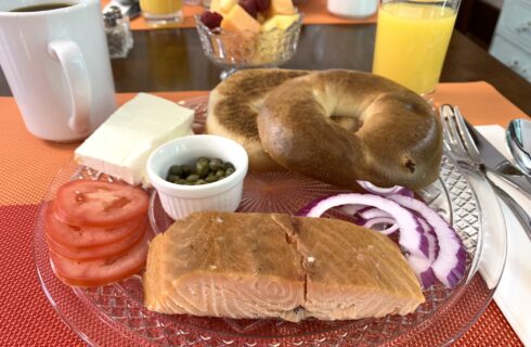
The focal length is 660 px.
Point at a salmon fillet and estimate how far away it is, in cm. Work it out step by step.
Location: (277, 268)
Endpoints: (147, 261), (416, 279)
Apparent size = √((416 − 147)² + (279 − 261)²) = 270 px
True size ≈ 13.5 cm
Distance = focal length × true size / apparent size = 660 × 13.5 / 270 = 33.0 cm
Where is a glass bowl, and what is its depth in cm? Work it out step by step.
Location: (248, 47)
Endpoints: (203, 48), (297, 43)
Apparent size = √((297 − 203)² + (48 − 43)²) = 94 px
True size ≈ 8.1 cm
Distance = focal length × true size / apparent size = 660 × 8.1 / 94 = 56.9 cm
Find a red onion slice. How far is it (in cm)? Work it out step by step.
Location: (385, 204)
Endpoints: (311, 202), (427, 239)
Apparent size = √((427 − 311)² + (239 − 202)²) = 122 px
True size ≈ 7.0 cm
Distance = focal length × true size / apparent size = 660 × 7.0 / 122 = 37.9 cm
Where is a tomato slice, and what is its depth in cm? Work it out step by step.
Location: (101, 267)
Endpoints: (56, 275), (146, 256)
Apparent size = √((146 − 56)² + (275 − 256)²) = 92 px
True size ≈ 4.9 cm
Distance = focal length × true size / apparent size = 660 × 4.9 / 92 = 35.2 cm
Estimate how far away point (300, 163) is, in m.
0.40
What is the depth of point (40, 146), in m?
0.47
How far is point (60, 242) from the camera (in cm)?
35.1
